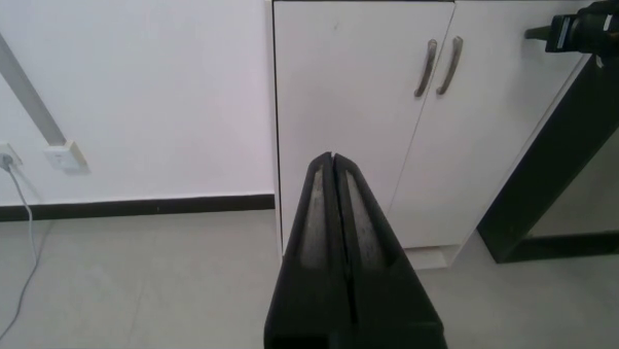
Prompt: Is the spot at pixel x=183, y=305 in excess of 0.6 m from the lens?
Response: yes

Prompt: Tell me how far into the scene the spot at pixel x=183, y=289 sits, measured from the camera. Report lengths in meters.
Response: Roughly 1.069 m.

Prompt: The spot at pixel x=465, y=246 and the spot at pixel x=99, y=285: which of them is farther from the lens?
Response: The spot at pixel x=465, y=246 is farther.

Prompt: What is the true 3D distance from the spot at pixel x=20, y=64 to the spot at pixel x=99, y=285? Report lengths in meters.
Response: roughly 0.677 m

